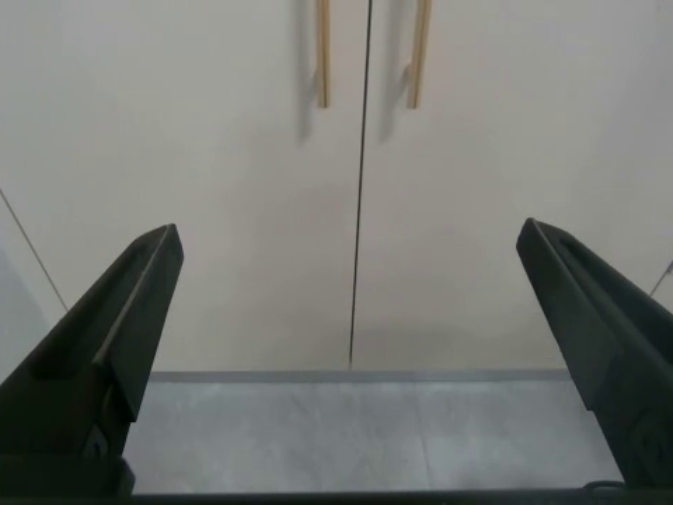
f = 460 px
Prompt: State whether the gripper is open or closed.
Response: The gripper is open, with its two fingers spread wide apart.

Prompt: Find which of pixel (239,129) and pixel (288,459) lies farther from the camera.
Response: Pixel (288,459)

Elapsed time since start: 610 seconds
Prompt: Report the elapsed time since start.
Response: 610 seconds

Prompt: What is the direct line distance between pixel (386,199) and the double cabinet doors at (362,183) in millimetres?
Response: Around 36 millimeters

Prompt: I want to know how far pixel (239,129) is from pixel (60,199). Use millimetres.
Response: Around 222 millimeters

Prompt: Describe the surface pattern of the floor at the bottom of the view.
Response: Mottled grey with a faint seam

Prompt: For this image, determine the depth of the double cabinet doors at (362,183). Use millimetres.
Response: Around 485 millimeters

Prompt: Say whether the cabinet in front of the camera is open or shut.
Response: The cabinet is shut.

